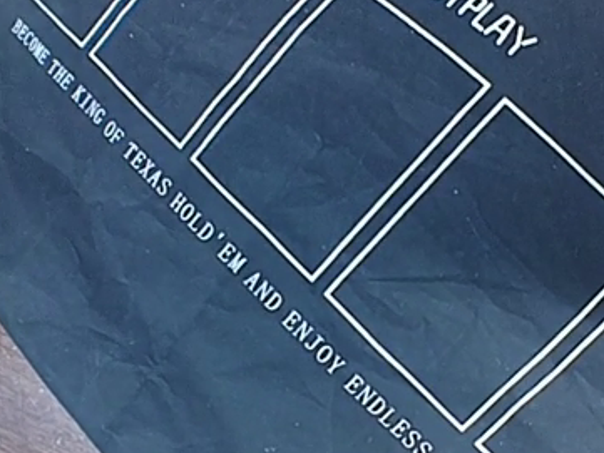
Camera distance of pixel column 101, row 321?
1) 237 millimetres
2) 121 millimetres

1

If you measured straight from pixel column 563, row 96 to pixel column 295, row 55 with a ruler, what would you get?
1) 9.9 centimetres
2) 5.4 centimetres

1

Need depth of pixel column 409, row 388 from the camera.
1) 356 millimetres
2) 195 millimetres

2

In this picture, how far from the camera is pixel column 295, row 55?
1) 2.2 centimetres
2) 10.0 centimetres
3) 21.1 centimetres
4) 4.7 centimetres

3

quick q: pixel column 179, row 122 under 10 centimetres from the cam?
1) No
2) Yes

1

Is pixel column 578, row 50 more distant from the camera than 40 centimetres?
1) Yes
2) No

2

